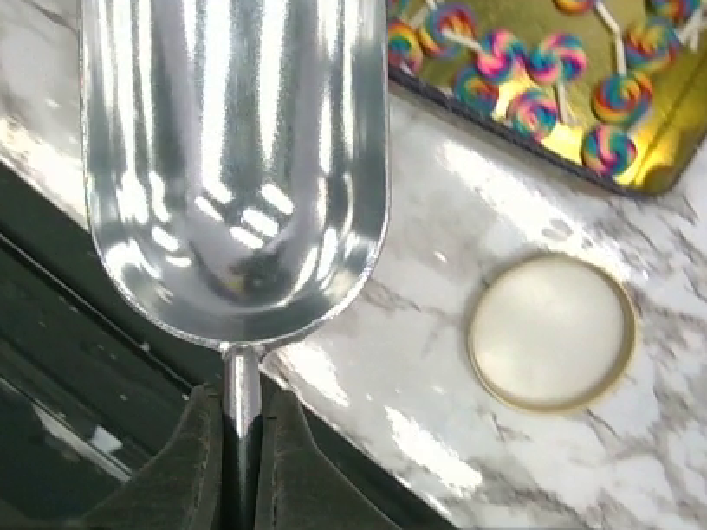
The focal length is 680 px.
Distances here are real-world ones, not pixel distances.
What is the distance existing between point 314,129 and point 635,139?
0.947 feet

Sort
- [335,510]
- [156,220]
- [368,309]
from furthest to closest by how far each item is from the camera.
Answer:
[368,309], [156,220], [335,510]

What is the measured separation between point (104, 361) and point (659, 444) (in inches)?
12.25

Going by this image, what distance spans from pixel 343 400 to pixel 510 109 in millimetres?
174

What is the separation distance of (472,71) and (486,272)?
0.102m

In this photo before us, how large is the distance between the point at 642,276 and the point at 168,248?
324mm

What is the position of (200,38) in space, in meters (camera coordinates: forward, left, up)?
(0.094, 0.021, 0.031)

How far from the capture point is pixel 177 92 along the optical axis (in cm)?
9.5

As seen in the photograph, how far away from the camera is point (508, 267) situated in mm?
370

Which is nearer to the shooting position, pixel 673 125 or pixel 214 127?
pixel 214 127

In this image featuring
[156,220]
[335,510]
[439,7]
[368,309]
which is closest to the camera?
[335,510]

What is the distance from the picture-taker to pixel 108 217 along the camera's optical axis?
0.101 metres

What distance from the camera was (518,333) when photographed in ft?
1.225

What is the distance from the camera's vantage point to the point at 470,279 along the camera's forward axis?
0.370 metres

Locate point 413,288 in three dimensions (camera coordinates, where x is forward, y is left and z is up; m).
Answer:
(0.370, -0.031, -0.013)

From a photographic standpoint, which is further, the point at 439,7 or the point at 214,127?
the point at 439,7

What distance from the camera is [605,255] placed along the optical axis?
0.371 m

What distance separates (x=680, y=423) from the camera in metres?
0.383

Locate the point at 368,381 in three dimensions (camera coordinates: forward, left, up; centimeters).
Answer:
(37.5, -0.8, -6.5)

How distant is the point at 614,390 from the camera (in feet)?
1.244

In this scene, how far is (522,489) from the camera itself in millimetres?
385

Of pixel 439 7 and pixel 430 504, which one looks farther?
pixel 430 504

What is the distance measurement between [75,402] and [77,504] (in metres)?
0.061
